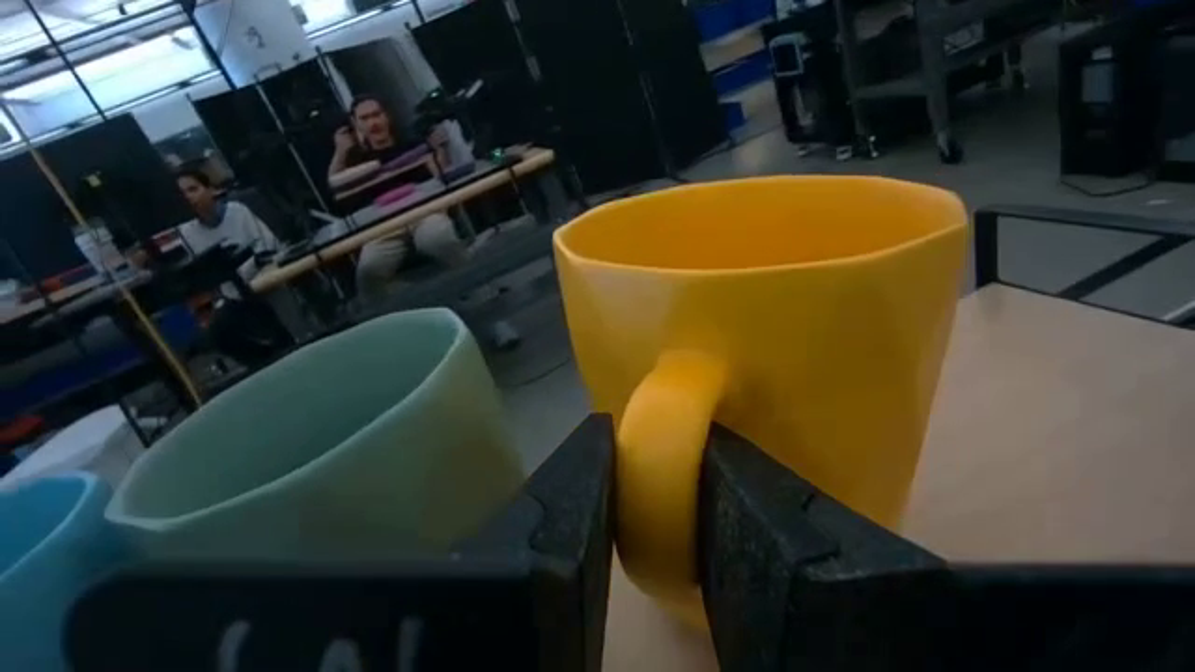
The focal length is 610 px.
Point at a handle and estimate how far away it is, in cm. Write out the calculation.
Position in the image: (678, 392)
Opposite edges: (653, 596), (677, 350)
Apparent size = √((677 − 653)² + (596 − 350)²) = 247 px
Physical size ≈ 4.0 cm
Depth = focal length × physical size ÷ apparent size = 610 × 4.0 ÷ 247 = 9.9 cm
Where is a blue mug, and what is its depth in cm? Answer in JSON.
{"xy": [60, 542], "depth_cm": 13.0}
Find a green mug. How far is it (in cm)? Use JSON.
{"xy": [346, 460], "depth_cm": 12.2}
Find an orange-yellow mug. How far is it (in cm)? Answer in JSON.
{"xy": [760, 290], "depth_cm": 9.7}
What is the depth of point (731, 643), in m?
0.080
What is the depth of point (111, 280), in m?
2.264
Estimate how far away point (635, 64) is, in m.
4.664
